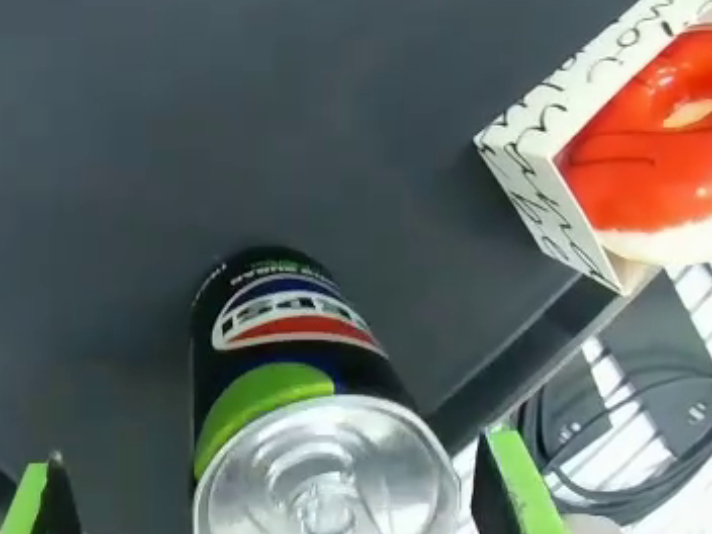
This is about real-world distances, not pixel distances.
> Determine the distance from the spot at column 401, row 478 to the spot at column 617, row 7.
18.9 cm
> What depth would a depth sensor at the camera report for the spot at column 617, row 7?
24.1 cm
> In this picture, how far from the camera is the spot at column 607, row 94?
20.2 cm
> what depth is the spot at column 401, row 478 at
13.6 cm
